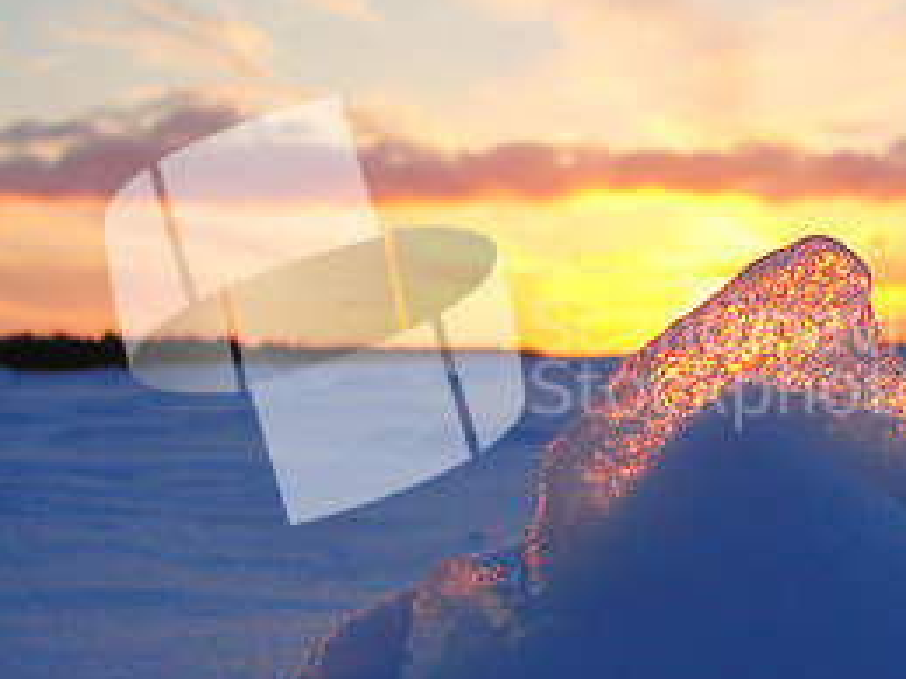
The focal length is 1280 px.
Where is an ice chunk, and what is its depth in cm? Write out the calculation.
Position in the image: (746, 376)
Edge pixels: (550, 446), (890, 351)
Span in the image = √((890 − 550)² + (446 − 351)²) = 353 px
Real span ≈ 16.0 cm
Distance = focal length × real span ÷ span in the image = 1280 × 16.0 ÷ 353 = 58.0 cm
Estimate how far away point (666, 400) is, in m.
0.573
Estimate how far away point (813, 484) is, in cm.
52.3
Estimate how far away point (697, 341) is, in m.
0.583
